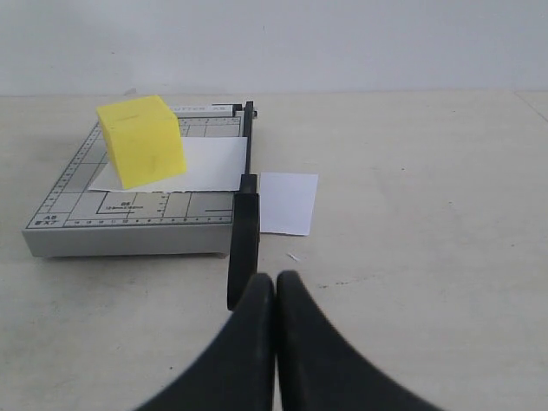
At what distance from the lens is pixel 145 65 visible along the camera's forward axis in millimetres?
651

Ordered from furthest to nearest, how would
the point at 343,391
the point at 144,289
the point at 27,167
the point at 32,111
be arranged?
the point at 32,111 → the point at 27,167 → the point at 144,289 → the point at 343,391

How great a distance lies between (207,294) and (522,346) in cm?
23.3

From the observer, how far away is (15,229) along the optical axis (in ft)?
1.345

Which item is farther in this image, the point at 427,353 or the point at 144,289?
the point at 144,289

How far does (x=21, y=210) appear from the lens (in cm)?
43.3

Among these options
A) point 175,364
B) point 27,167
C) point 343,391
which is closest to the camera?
point 343,391

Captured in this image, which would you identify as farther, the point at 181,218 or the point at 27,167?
the point at 27,167

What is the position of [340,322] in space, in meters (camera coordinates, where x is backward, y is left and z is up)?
(-0.325, -0.050, -0.088)

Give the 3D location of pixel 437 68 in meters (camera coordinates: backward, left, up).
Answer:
(-0.654, -0.251, 0.212)

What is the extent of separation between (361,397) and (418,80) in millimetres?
678

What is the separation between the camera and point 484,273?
0.365 metres

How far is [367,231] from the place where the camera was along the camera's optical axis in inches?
16.06

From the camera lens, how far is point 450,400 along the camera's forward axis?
27.8 cm

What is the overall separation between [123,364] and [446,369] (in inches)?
8.60

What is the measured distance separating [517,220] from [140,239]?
356 mm

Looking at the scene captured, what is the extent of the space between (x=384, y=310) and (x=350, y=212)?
0.406 ft

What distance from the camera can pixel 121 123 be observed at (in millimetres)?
379

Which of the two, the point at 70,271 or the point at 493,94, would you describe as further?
the point at 493,94

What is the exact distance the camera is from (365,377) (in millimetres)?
70

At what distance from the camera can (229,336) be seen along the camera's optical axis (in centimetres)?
8.5

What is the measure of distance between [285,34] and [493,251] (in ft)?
1.363

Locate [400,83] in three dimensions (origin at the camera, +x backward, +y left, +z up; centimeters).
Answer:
(-67.0, -19.9, 19.3)
